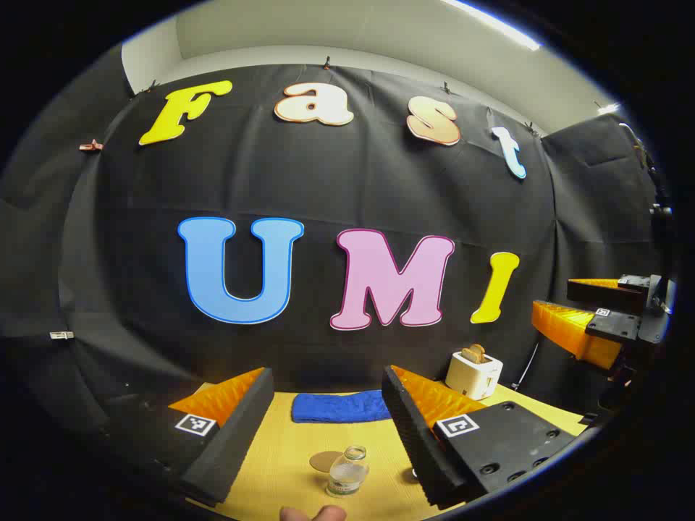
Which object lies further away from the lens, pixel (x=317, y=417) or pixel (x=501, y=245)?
pixel (x=501, y=245)
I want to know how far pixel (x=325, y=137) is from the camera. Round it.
around 57 cm
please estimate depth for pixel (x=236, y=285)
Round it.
around 54 cm
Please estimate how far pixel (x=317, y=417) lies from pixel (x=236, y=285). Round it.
around 48 cm
